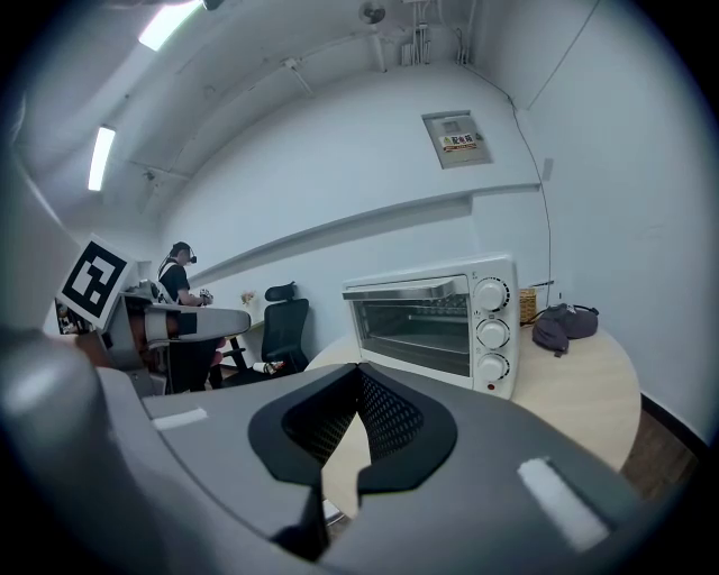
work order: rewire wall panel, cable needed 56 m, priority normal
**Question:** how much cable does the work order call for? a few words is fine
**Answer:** 56 m

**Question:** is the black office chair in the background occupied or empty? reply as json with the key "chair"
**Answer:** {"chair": "empty"}

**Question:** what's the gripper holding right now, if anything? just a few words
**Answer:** nothing, it's empty

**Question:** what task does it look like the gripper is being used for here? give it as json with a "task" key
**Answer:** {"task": "approaching or operating the white appliance on the table"}

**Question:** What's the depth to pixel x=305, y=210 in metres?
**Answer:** 1.28 m

